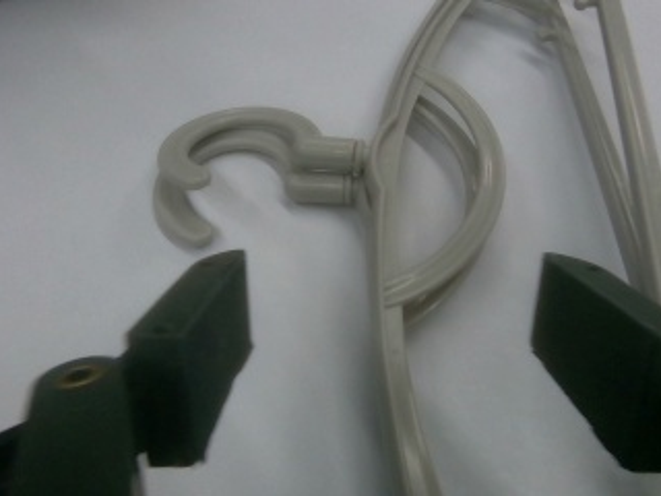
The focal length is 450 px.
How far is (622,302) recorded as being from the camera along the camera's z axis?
0.075 m

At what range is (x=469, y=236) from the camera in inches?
6.34

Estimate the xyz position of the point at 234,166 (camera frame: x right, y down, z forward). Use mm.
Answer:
(-42, -36, 199)

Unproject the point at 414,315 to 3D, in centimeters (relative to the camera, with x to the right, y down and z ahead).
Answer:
(2.9, 2.3, 15.4)

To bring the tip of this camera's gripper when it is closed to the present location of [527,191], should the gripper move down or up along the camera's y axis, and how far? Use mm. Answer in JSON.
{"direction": "up", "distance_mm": 32}

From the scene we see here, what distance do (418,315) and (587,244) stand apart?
8.3 cm

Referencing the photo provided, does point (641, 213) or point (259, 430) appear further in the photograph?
point (641, 213)

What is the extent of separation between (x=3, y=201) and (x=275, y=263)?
4.55 inches

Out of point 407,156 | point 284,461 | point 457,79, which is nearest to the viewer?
point 284,461

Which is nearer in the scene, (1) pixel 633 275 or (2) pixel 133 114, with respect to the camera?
(1) pixel 633 275

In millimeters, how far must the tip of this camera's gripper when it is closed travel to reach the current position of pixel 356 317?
54

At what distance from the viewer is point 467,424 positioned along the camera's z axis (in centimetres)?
14.3

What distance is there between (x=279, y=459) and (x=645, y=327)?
4.25 inches

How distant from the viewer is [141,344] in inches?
2.59

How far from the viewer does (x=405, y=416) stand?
0.137m

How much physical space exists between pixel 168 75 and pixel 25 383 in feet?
0.510

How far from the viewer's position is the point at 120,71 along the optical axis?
0.232m

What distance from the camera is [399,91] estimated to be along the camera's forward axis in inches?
7.96

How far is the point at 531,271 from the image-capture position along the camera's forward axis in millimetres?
172

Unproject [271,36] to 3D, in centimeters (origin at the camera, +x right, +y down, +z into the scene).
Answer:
(-3.2, -11.7, 25.0)

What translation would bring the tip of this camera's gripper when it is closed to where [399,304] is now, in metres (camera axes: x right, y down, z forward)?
(0.010, 0.013, 0.039)

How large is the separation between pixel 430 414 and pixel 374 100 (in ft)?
0.494

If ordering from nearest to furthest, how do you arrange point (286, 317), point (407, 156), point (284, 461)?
point (284, 461) → point (286, 317) → point (407, 156)

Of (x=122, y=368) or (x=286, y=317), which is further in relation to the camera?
(x=286, y=317)

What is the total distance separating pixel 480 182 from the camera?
17.4 centimetres

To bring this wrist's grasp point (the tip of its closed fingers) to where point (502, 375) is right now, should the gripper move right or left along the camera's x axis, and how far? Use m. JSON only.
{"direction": "right", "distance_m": 0.045}

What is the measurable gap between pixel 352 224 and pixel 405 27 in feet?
0.465
